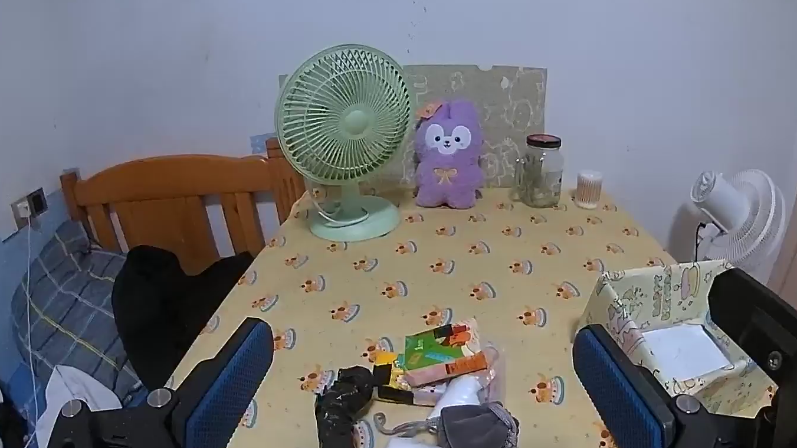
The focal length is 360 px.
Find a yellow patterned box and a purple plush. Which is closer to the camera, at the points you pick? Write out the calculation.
Yellow patterned box: at (654, 311), depth ≈ 33.9 cm
Purple plush: at (448, 141), depth ≈ 71.1 cm
Depths: 33.9 < 71.1
Closer: yellow patterned box
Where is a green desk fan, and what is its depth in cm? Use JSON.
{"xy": [343, 107], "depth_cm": 49.6}
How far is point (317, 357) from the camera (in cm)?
37.3
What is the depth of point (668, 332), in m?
0.348
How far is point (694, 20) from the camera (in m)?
0.632
